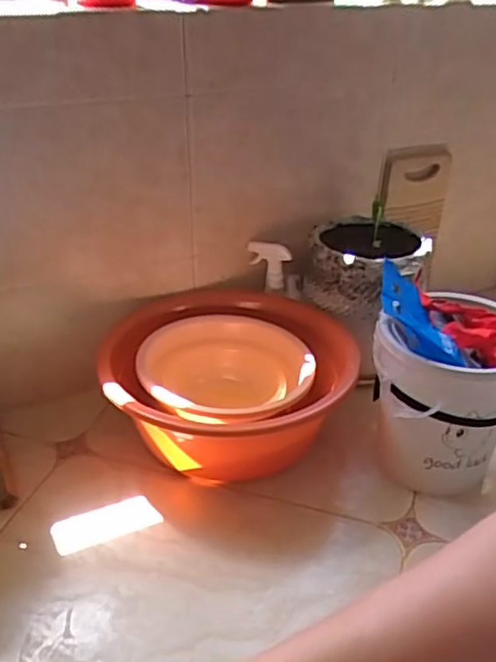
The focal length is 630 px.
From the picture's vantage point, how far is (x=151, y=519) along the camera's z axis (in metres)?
0.997

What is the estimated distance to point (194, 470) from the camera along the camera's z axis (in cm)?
105.7

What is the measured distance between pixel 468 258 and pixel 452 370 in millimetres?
795

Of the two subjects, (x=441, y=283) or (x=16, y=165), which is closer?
(x=16, y=165)

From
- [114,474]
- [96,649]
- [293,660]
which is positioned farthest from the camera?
[114,474]

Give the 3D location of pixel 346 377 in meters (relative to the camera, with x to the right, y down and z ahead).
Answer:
(0.171, 0.081, 1.089)

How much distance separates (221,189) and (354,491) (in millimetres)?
632

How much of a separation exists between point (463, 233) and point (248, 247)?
591 millimetres

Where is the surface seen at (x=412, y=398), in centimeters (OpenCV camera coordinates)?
(25.4, 10.5, 96.6)

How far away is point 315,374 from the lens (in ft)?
3.663

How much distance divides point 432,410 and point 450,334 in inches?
4.64

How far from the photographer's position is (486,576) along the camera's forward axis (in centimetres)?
26.7

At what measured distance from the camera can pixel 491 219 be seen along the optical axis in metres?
1.583

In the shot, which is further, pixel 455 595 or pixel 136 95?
pixel 136 95

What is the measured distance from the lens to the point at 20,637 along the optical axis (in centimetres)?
81.6

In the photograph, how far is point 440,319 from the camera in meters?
1.009

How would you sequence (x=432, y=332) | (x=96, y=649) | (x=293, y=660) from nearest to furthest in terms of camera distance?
(x=293, y=660), (x=96, y=649), (x=432, y=332)

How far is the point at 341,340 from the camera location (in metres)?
1.187

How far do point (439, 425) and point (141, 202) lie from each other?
0.656m

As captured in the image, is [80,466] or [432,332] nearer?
[432,332]

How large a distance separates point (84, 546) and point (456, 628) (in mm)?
794

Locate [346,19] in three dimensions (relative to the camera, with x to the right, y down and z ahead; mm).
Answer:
(183, -577, 1224)

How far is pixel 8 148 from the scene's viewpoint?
1.035 m
